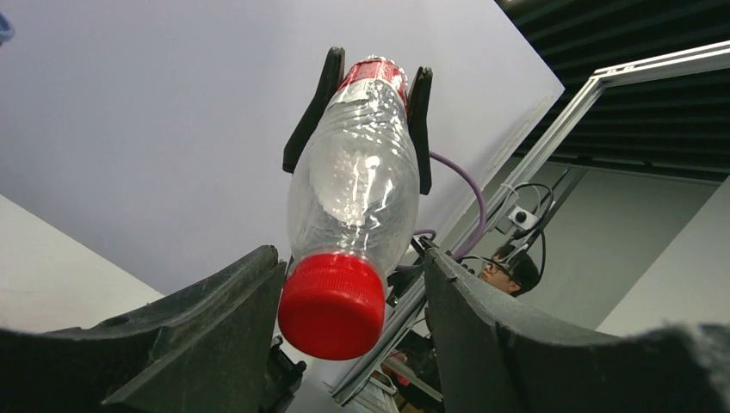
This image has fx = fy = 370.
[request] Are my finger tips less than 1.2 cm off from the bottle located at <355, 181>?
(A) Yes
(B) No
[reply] (B)
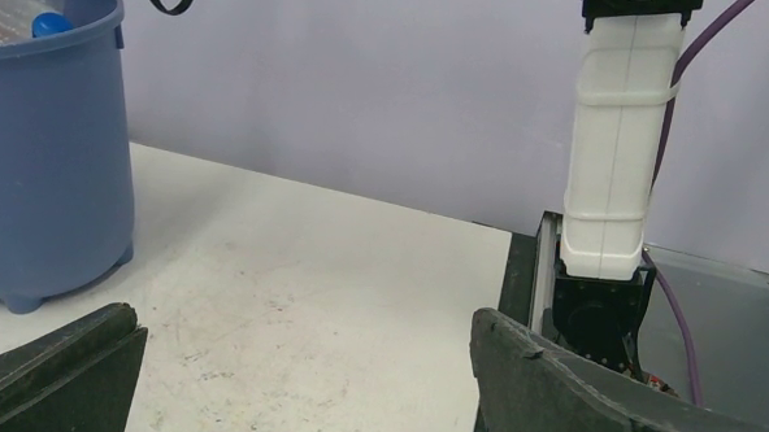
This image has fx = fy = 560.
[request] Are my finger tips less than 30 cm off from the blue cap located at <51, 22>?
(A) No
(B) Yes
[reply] (A)
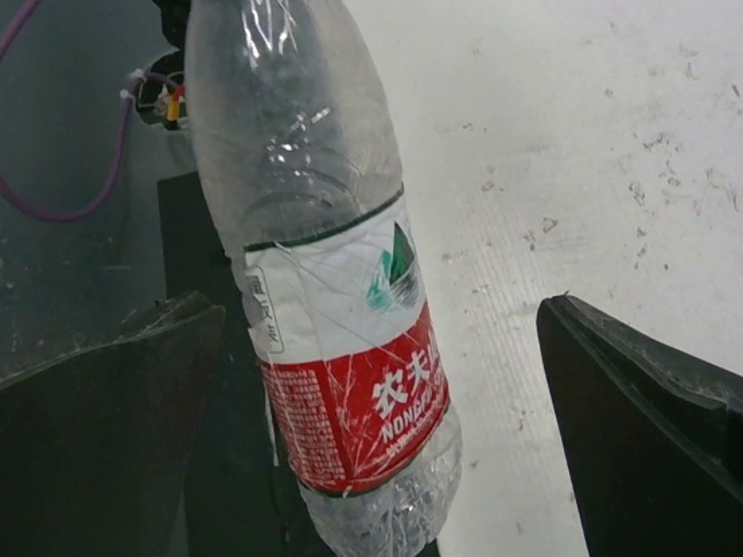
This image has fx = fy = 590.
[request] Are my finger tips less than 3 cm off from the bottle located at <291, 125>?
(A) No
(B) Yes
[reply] (A)
